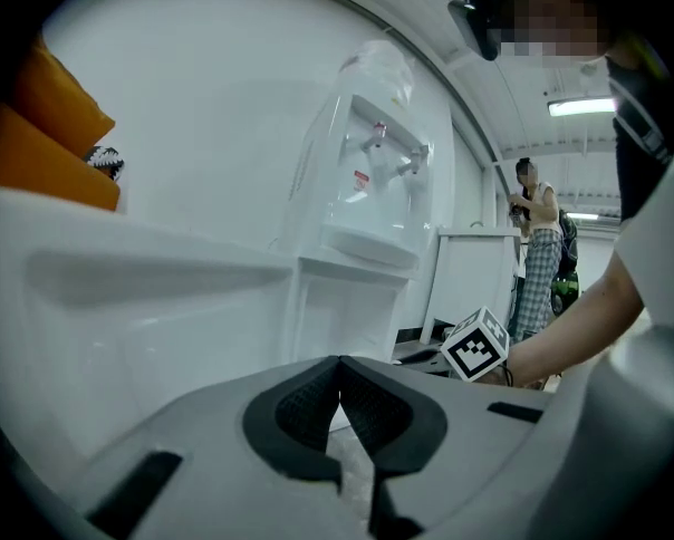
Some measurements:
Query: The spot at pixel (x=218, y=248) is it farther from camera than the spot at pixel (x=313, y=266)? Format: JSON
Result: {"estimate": false}
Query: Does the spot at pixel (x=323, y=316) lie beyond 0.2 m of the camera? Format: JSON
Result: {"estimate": true}
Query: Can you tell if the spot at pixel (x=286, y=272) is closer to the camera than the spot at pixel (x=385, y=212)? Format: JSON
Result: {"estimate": true}
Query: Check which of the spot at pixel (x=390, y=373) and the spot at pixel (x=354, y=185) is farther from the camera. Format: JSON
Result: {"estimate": "spot at pixel (x=354, y=185)"}
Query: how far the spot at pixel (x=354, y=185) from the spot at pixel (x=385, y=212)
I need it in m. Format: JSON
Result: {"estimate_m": 0.089}
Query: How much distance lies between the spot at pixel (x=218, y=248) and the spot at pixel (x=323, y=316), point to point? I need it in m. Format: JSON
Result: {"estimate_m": 0.393}
